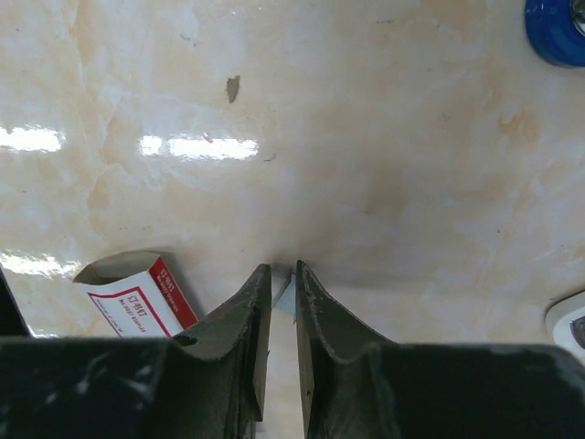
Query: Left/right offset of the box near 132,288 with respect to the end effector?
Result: Something like 2.3 inches left.
